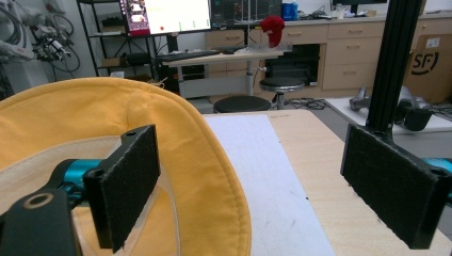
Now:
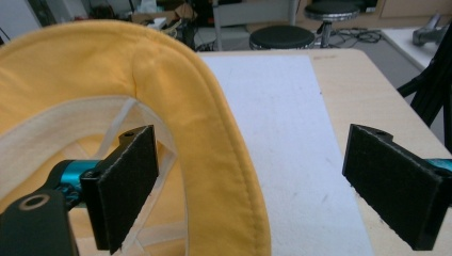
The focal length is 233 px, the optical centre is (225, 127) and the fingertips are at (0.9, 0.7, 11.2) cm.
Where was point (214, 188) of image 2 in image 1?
[202, 190]
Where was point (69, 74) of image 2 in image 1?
[67, 119]
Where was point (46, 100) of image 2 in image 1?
[39, 144]
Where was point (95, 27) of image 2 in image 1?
[98, 81]
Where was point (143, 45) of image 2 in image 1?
[137, 94]
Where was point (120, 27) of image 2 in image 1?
[119, 81]
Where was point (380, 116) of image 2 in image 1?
[329, 158]
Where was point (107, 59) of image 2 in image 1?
[104, 106]
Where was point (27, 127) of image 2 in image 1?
[15, 169]
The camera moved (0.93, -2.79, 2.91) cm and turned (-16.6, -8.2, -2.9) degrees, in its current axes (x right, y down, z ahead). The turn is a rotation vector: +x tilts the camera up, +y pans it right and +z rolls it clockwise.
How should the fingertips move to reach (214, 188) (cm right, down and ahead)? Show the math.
In image 1: (202, 190)
Lens distortion: small
Corrected for the turn = (202, 190) rotated by (16.6, 8.2, 2.9) degrees = (234, 120)
Parallax in y = 120 − 188 = -68 px
Pixels from centre = 120 − 127 = -7 px
Depth = (focal length × move down − pixels from centre × move ahead) ÷ parallax = (233 × (-2.79) − (-7) × 2.91) ÷ (-68) = (-650.07 − (-20.37)) ÷ (-68) = -629.7 ÷ (-68) = 9.3 cm
Right of the camera = (x − centre x) × depth ÷ focal length = (214 − 225) × 9.3 ÷ 233 = -0.4 cm
Down from the camera = (y − centre y) × depth ÷ focal length = (188 − 127) × 9.3 ÷ 233 = 2.4 cm
From the fingertips = (right, down, depth) − fingertips = (-0.4, 2.4, 9.3) − (0.9, 0.7, 11.2) = (-1.3, 1.7, -1.9) cm
Between the fingers? maybe
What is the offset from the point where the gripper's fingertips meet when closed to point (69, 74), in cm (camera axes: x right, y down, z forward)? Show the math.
In image 1: (67, 119)
Lens distortion: small
Corrected for the turn = (67, 119) rotated by (16.6, 8.2, 2.9) degrees = (107, 45)
Parallax in x = 107 − 69 = 38 px
Pixels from centre = 107 − 225 = -118 px
Depth = (focal length × move right − pixels from centre × move ahead) ÷ parallax = (233 × 0.93 − (-118) × 2.91) ÷ 38 = (216.69 − (-343.38)) ÷ 38 = 560.07 ÷ 38 = 14.7 cm
Right of the camera ≈ -10.0 cm
Down from the camera ≈ -3.4 cm
From the fingertips = (right, down, depth) − fingertips = (-10.0, -3.4, 14.7) − (0.9, 0.7, 11.2) = (-10.9, -4.1, 3.5) cm
Between the fingers? no
